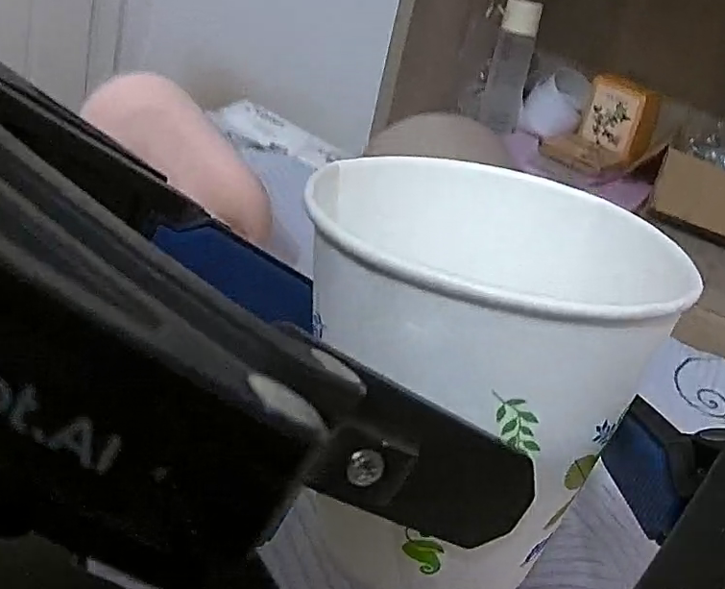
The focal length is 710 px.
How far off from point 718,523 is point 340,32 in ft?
3.796

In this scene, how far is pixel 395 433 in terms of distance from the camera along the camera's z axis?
86 mm

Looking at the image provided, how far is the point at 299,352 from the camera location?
7.9 cm

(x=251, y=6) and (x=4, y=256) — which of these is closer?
(x=4, y=256)

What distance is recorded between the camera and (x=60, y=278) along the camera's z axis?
0.049m

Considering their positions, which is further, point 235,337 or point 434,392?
point 434,392

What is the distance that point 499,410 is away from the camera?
0.334 ft

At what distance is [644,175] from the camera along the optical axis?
2.442 ft

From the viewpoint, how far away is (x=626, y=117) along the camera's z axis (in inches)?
29.08

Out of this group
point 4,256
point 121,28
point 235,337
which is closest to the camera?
point 4,256

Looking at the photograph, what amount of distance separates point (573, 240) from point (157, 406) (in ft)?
0.358

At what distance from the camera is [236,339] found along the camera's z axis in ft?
0.234

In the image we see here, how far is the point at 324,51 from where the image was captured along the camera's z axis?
1.161 m

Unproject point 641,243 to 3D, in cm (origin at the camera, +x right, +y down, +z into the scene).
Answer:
(5.4, -0.9, 13.0)

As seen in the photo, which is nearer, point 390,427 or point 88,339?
point 88,339

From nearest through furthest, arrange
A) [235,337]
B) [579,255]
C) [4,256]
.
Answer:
[4,256]
[235,337]
[579,255]

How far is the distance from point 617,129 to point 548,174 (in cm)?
12.3

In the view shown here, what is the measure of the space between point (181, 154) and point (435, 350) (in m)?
0.183

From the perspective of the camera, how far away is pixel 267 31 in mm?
1219

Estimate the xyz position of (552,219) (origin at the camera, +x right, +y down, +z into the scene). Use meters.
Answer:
(0.039, -0.015, 0.143)

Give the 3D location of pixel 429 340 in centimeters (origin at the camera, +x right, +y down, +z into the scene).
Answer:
(0.9, 0.7, 10.1)

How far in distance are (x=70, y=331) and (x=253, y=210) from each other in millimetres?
209
